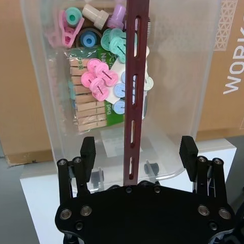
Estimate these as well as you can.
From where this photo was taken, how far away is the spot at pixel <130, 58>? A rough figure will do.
Around 18 cm
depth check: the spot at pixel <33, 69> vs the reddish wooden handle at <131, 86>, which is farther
The spot at pixel <33, 69>
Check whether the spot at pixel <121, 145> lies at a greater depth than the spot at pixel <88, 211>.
Yes
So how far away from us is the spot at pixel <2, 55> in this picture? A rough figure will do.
Around 32 cm
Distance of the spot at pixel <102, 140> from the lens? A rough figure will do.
Around 36 cm
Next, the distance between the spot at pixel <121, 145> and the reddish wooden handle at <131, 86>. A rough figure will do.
Around 17 cm
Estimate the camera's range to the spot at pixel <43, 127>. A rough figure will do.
Around 39 cm
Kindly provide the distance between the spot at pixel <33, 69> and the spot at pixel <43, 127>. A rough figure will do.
Around 11 cm
